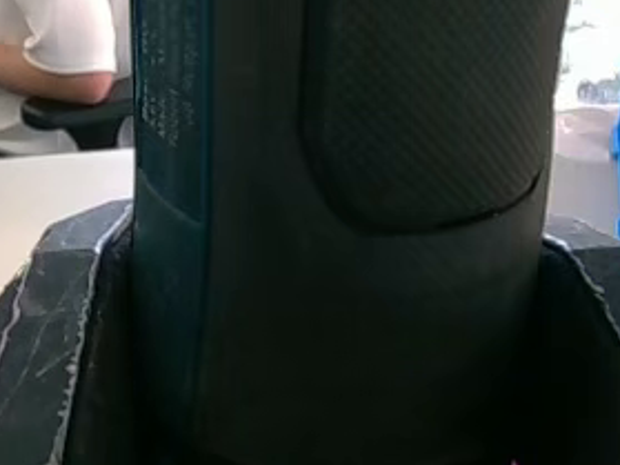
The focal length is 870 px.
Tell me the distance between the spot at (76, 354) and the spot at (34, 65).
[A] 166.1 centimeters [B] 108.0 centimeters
[B] 108.0 centimeters

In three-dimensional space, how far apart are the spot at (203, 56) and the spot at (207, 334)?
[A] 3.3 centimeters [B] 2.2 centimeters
[B] 2.2 centimeters

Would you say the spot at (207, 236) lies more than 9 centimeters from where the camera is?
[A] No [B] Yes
[A] No

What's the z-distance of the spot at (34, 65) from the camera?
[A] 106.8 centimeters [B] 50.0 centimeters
[A] 106.8 centimeters

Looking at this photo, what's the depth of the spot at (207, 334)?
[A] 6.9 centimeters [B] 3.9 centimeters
[A] 6.9 centimeters

